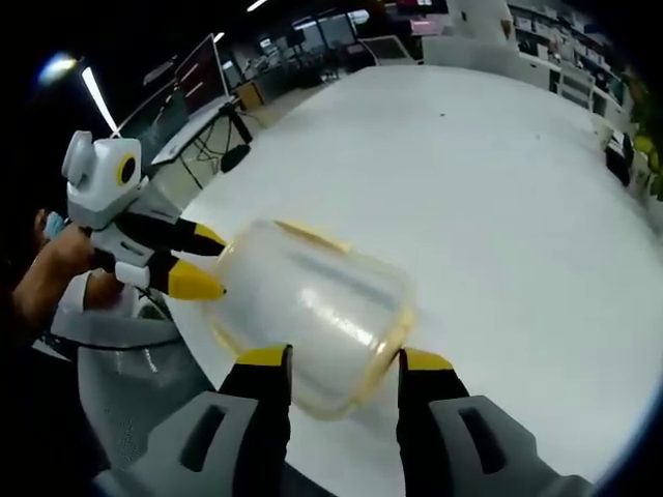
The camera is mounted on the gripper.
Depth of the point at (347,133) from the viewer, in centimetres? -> 39.2 centimetres
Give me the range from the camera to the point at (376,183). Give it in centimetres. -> 28.5 centimetres
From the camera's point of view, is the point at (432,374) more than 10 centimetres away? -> no
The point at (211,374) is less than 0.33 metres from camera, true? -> yes
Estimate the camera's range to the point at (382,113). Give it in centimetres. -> 40.9 centimetres
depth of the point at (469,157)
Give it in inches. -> 10.4 inches
